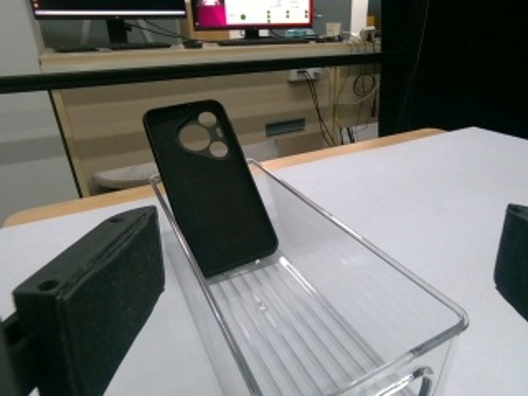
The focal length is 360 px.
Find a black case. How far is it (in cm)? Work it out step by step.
Pixel: (221, 218)
Edges: (177, 106), (241, 264)
Size in the image = √((241 - 177)² + (264 - 106)²) = 170 px
Actual size ≈ 16.4 cm
Distance from the camera = focal length · actual size / size in the image = 360 · 16.4 / 170 = 34.7 cm
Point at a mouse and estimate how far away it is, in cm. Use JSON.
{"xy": [190, 43], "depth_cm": 149.1}
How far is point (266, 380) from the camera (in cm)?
21.6
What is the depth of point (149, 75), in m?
1.052
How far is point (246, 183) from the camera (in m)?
0.338
